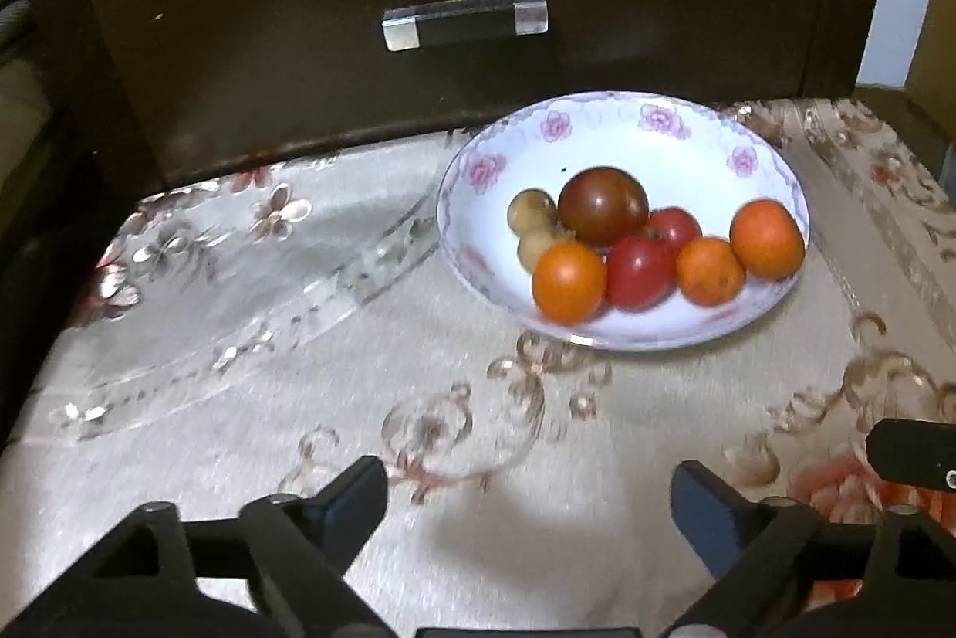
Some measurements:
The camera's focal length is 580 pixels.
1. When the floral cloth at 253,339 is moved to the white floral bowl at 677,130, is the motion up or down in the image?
up
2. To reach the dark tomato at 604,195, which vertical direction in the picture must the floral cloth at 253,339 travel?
up
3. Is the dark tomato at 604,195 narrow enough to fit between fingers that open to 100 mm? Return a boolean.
true
